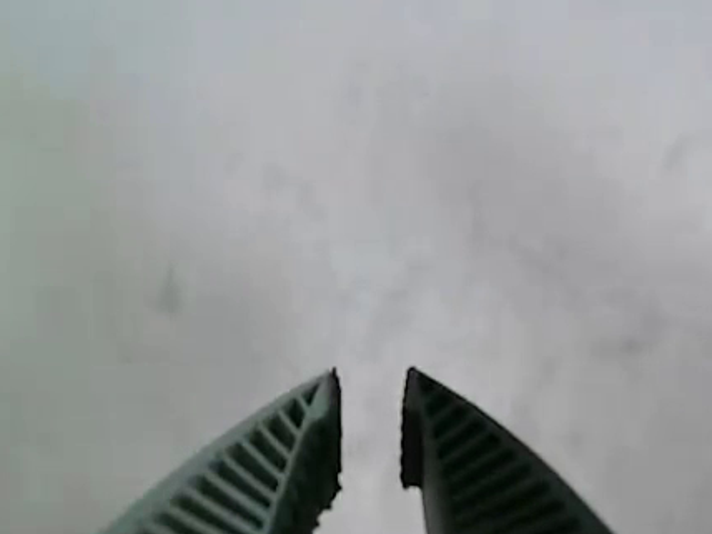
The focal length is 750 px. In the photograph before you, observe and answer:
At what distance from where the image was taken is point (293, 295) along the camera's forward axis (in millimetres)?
181

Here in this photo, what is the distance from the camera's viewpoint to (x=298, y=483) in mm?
101

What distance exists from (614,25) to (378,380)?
107 millimetres

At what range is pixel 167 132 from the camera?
0.628 feet

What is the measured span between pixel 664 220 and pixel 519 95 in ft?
0.152

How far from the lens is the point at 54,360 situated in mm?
180

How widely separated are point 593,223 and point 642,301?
2.2 cm

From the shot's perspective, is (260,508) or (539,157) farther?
(539,157)

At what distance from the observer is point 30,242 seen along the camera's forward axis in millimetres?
187

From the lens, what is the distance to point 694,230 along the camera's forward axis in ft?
0.586

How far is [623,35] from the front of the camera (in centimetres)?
19.0

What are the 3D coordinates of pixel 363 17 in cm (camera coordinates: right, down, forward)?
(0.2, -6.5, 19.6)

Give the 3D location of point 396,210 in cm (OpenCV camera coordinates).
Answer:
(1.0, -1.4, 18.4)

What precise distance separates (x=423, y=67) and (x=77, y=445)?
12.3 cm

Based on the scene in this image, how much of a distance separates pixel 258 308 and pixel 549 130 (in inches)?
3.29

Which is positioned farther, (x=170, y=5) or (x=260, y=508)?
(x=170, y=5)

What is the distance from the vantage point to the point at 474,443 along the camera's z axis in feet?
0.358

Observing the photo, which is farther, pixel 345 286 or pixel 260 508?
pixel 345 286

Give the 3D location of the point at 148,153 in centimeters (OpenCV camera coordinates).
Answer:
(-5.2, -2.8, 19.0)

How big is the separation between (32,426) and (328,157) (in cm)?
9.4

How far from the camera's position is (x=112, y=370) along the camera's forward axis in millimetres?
179
